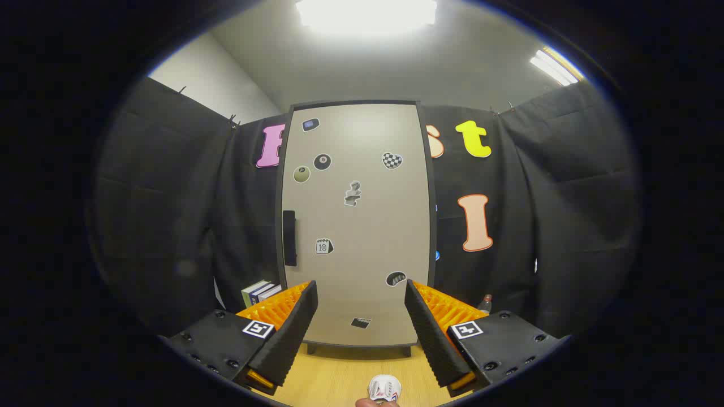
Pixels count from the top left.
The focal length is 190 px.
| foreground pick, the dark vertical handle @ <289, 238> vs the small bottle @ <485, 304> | The dark vertical handle |
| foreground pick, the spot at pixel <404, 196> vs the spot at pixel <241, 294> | The spot at pixel <404, 196> |
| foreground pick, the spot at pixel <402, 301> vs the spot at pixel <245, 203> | The spot at pixel <402, 301> |
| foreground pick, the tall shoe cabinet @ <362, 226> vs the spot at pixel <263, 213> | The tall shoe cabinet @ <362, 226> |
